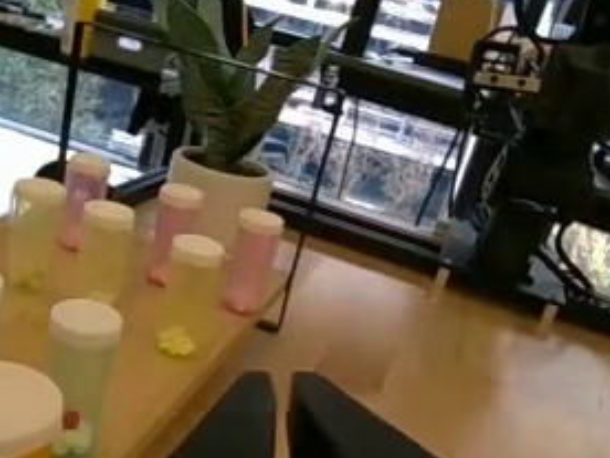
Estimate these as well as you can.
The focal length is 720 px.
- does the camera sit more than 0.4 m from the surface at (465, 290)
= yes
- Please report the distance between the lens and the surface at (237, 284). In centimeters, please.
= 43.6
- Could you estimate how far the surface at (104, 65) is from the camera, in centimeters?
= 200.4
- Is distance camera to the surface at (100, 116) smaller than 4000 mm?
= yes
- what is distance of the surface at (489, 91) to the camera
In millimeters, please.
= 604
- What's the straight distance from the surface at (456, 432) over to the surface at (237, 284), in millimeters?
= 165
